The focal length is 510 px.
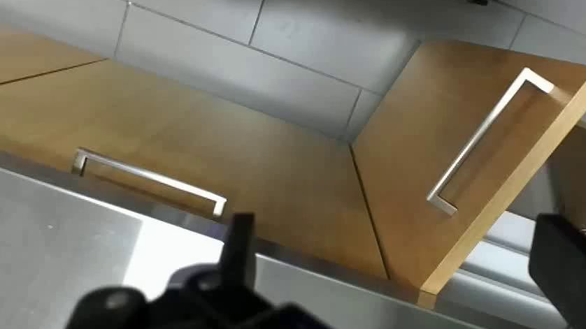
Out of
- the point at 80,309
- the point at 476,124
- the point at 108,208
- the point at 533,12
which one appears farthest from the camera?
the point at 533,12

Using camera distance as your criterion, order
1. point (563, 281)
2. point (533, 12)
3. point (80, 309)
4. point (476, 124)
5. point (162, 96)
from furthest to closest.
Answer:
point (533, 12) > point (162, 96) > point (476, 124) > point (563, 281) > point (80, 309)

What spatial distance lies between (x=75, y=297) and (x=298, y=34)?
93.1 centimetres

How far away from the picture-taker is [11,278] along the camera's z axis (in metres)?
0.47

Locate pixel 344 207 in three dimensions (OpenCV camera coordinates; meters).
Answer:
(0.078, 0.065, 0.781)

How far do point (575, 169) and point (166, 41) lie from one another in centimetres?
100.0

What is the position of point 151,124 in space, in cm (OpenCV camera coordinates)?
(-23.0, -6.5, 83.5)

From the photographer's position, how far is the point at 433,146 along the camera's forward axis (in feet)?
2.35

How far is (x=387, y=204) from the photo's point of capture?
75.5 centimetres

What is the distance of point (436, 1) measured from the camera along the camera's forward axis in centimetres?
124.0

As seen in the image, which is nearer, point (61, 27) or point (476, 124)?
point (476, 124)

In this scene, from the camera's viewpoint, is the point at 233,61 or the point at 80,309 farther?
the point at 233,61

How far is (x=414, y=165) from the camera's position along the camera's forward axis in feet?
2.43

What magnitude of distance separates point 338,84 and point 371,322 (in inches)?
34.37

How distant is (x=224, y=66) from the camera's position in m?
1.29

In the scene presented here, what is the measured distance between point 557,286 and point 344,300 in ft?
1.21

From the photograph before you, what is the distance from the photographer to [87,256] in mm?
468

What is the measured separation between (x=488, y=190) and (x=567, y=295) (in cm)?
39.7

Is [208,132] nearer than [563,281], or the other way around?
[563,281]

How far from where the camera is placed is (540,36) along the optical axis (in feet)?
4.12

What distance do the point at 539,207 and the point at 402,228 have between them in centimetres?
86.0

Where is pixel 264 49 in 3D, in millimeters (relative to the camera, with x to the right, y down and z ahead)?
(-70, -284, 1280)

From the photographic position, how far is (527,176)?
0.49 m
